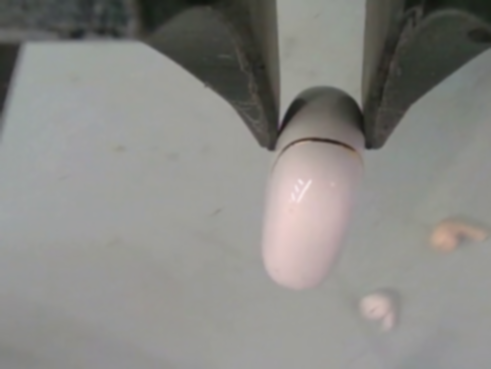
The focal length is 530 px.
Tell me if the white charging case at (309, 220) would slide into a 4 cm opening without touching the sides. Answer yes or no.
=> Yes
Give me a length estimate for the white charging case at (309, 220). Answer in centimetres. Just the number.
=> 5.3
